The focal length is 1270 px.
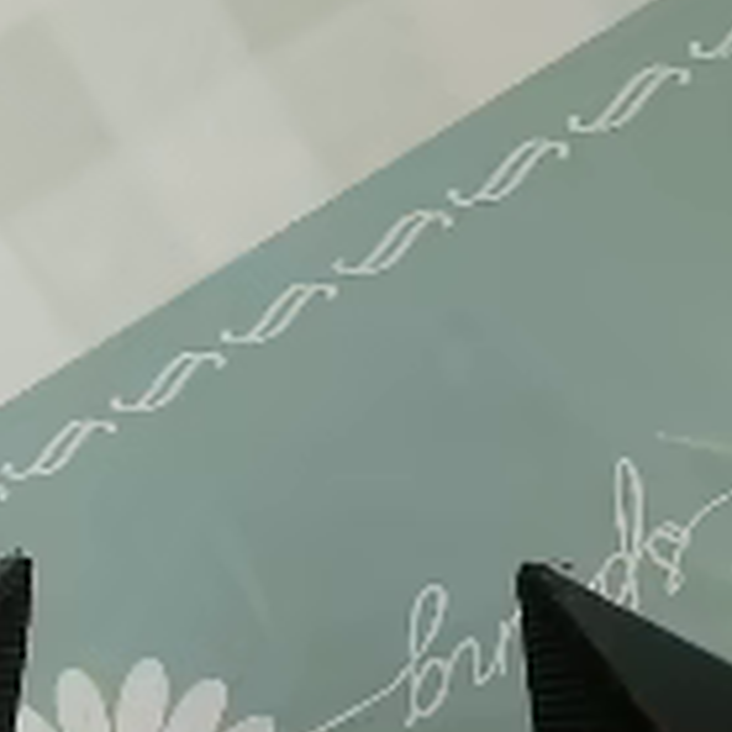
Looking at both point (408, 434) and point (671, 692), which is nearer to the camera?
point (671, 692)

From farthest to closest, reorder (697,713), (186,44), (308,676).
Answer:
1. (308,676)
2. (186,44)
3. (697,713)

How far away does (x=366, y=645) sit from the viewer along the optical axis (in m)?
0.369

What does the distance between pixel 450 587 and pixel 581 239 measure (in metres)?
0.106

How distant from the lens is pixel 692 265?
0.352 metres

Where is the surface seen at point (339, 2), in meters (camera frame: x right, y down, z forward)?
(-0.007, -0.091, 0.320)

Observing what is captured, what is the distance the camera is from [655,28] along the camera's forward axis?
13.13 inches

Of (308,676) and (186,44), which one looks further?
(308,676)

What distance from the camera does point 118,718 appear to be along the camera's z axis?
14.33 inches

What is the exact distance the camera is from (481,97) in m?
0.332

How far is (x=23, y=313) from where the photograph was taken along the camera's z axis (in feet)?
1.080

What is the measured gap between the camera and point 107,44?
0.315 metres

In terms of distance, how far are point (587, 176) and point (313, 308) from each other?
8.1cm

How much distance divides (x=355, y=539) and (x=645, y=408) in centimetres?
9.0

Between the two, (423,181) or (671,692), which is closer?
(671,692)

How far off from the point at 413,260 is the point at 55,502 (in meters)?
0.118

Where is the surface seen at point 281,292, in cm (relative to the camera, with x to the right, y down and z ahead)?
(-2.2, -2.0, 33.8)

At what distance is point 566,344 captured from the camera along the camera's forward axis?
35.3cm

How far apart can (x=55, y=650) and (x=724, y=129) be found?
23.4 centimetres

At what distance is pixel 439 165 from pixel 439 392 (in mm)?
62

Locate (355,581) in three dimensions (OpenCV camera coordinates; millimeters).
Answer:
(-3, 62, 363)

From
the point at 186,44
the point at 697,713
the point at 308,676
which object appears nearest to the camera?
the point at 697,713

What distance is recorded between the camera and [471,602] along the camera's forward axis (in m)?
0.370
